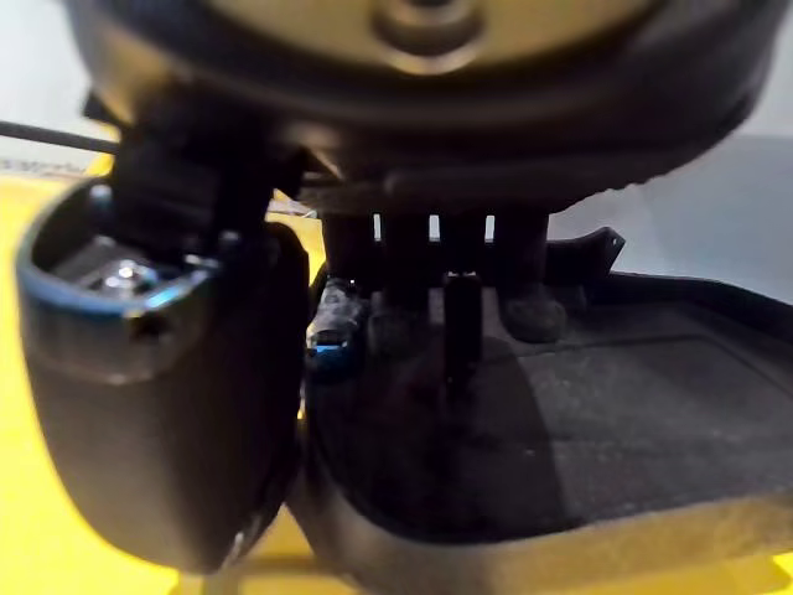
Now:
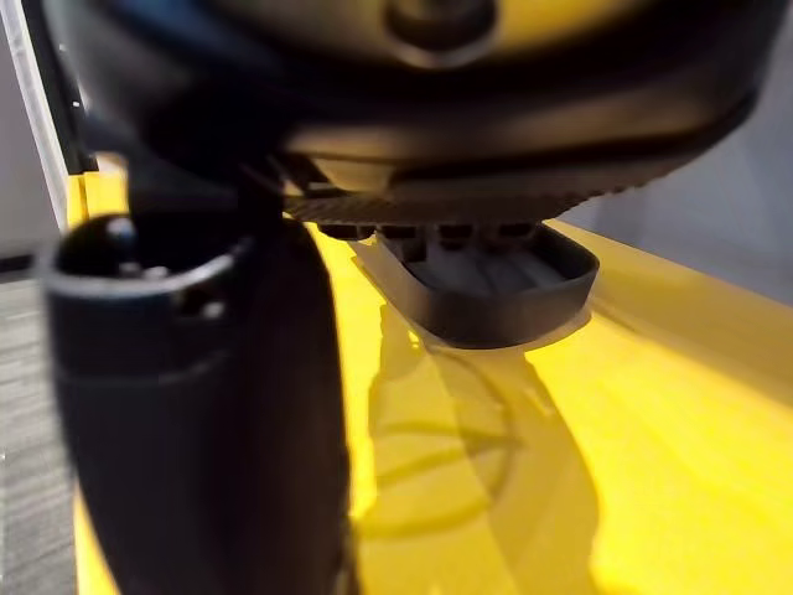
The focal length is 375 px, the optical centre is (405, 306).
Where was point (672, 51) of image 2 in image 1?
on the gripper
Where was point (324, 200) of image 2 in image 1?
on the gripper
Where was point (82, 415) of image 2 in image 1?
on the gripper
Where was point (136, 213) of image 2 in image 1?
on the gripper
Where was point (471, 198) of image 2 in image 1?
on the gripper
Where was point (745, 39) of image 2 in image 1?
on the gripper
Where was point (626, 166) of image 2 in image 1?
on the gripper
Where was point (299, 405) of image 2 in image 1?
on the gripper
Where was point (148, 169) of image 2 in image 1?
on the gripper
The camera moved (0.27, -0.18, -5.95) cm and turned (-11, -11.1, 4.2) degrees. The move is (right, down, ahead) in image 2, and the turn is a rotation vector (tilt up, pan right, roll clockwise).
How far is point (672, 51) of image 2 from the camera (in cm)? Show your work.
In image 1: it moves with the camera, so can't triangulate
Depth ≈ 4.1 cm
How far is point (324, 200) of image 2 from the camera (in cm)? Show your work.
In image 1: it moves with the camera, so can't triangulate
Depth ≈ 6.3 cm
